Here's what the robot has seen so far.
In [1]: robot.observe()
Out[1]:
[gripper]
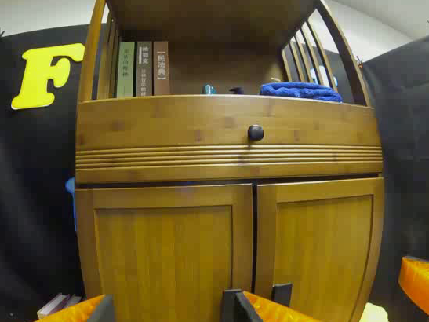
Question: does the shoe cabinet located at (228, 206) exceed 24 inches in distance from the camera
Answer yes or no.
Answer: No.

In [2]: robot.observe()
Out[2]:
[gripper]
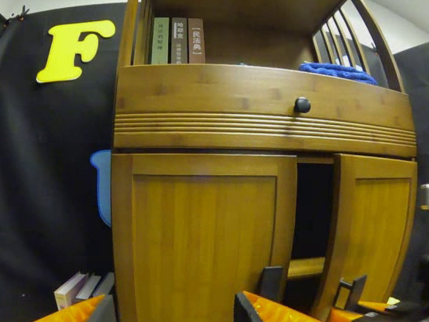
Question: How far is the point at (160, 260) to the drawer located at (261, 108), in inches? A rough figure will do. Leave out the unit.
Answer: 12

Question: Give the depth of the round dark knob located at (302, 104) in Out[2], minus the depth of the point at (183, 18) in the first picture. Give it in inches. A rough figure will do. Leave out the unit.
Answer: -11

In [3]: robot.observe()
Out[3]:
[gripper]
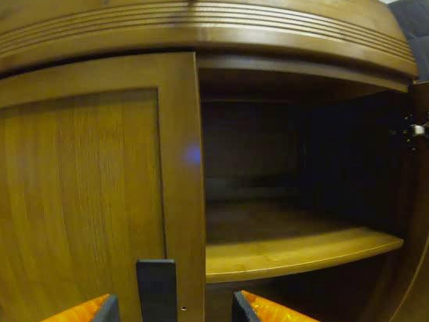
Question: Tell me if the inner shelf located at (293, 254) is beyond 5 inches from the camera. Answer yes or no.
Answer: Yes.

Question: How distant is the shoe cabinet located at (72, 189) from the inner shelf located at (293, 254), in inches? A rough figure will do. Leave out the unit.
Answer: 10

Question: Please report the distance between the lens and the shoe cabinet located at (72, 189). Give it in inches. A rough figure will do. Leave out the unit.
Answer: 7

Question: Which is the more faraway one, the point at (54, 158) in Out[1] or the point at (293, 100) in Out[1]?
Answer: point at (54, 158) in Out[1]

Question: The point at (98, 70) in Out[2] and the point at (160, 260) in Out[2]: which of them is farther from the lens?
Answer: point at (98, 70) in Out[2]

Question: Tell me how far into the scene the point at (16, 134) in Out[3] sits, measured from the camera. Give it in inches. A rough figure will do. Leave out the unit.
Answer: 7

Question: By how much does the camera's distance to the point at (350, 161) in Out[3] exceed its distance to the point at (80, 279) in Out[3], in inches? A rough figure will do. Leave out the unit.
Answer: 8

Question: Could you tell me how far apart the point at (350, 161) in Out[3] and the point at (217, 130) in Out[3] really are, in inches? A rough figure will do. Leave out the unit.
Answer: 12

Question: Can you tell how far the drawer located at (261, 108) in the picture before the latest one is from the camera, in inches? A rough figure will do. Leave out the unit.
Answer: 15

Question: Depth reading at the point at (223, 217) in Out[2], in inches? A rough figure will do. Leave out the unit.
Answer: 14

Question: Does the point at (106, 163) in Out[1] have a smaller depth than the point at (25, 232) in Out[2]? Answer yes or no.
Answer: Yes.

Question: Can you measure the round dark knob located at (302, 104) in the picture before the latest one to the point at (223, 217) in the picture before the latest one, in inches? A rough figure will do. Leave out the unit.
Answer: 9

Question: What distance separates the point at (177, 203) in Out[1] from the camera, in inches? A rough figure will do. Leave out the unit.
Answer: 15

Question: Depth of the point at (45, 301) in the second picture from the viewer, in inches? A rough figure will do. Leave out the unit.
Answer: 26

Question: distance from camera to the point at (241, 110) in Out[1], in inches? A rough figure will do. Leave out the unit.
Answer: 16

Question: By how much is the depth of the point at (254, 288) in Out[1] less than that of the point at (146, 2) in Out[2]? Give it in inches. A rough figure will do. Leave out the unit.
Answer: 6

